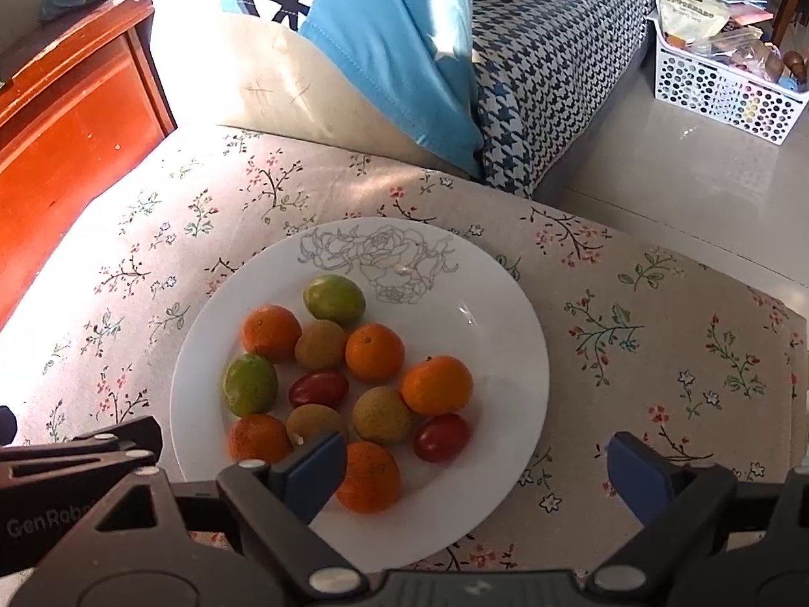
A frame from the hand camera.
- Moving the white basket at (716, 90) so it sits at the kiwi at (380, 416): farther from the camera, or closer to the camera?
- closer
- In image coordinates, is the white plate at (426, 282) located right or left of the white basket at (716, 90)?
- left
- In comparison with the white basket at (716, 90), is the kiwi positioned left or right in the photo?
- left
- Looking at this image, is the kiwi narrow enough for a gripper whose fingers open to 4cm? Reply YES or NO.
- YES
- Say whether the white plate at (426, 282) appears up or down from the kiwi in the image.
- up
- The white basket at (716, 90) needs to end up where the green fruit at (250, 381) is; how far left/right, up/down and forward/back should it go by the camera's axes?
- left by 65.2cm, down by 55.5cm and back by 69.3cm
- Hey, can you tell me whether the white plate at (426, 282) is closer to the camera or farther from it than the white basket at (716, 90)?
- closer
